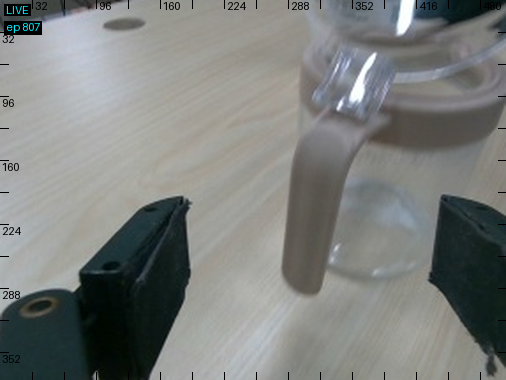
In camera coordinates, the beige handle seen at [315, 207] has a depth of 119 millimeters.
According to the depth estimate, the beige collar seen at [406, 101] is 115 millimeters from the camera.
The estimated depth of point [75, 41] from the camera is 435 millimeters.
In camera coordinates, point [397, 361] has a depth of 149 millimeters.
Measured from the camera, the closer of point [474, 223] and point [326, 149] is point [474, 223].
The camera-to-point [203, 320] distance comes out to 166 millimeters.
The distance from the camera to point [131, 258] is 70 millimeters.
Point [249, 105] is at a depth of 319 millimeters.
